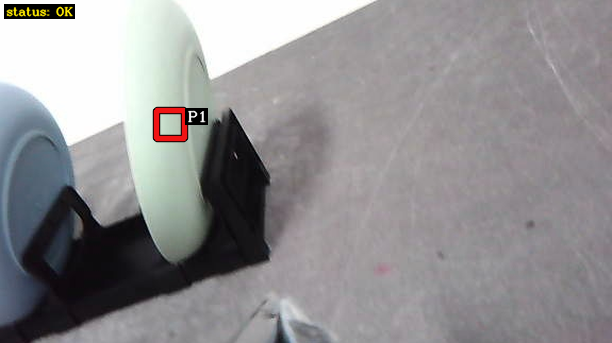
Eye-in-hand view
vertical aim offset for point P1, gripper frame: Up 21 mm.
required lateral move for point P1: Left.
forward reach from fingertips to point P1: 175 mm.
